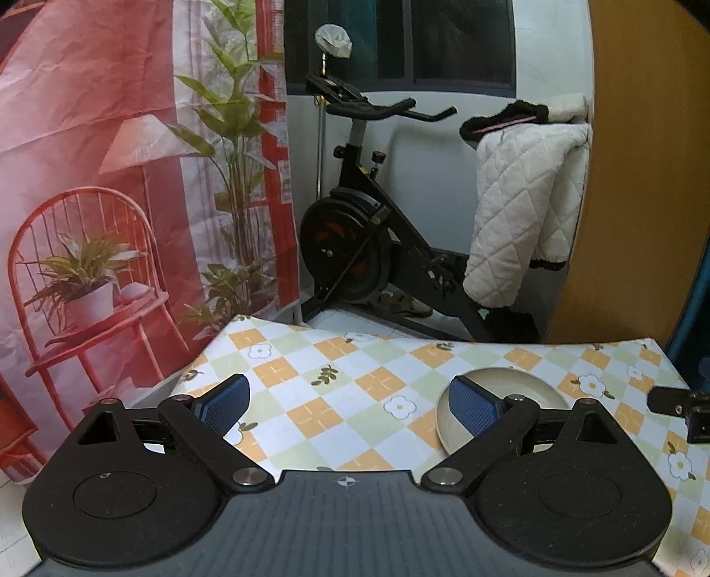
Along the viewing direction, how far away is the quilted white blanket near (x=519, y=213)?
About 717 mm.
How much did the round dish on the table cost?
The photo can't show its price.
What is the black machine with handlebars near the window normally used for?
It is normally used for pedalling indoors to get exercise.
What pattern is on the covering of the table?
It has a checked pattern of orange, green and white squares with white flowers and leaves.
